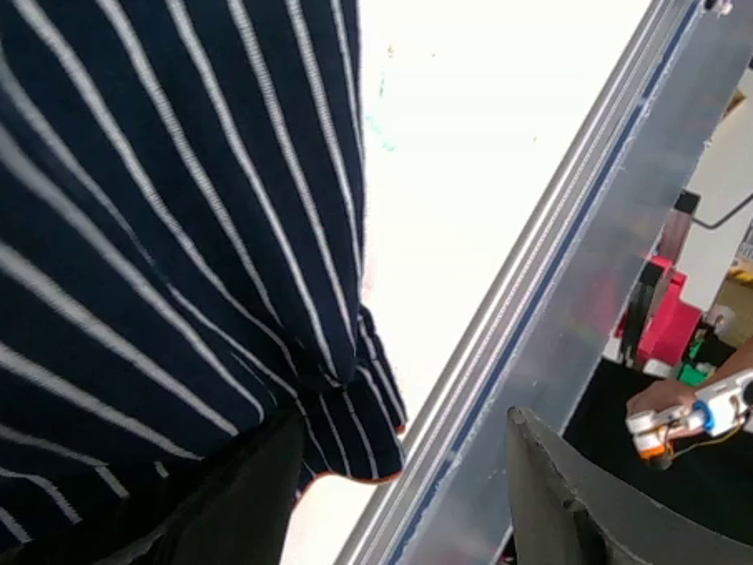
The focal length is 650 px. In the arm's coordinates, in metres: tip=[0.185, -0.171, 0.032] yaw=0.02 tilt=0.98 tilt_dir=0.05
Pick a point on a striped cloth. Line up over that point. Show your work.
Striped cloth: at (130, 190)
Going straight down, the gripper lands at: (288, 354)
Error right in the picture ≈ -0.033 m
Error up in the picture ≈ 0.079 m
Picture right, in the arm's axes = (cos(yaw), sin(yaw)) = (cos(0.02), sin(0.02)) = (1.000, 0.020)
Picture up, in the arm's axes = (-sin(yaw), cos(yaw)) = (-0.020, 1.000)
Move = error right * picture right + error up * picture up = -0.033 * (1.000, 0.020) + 0.079 * (-0.020, 1.000) = (-0.035, 0.078) m
Goal = tip + move = (0.185, -0.171) + (-0.035, 0.078) = (0.150, -0.093) m
Distance to move = sqrt((-0.035)^2 + 0.078^2) = 0.085 m
Already lined up (within 0.02 m)? 0.085 >= 0.02, so no
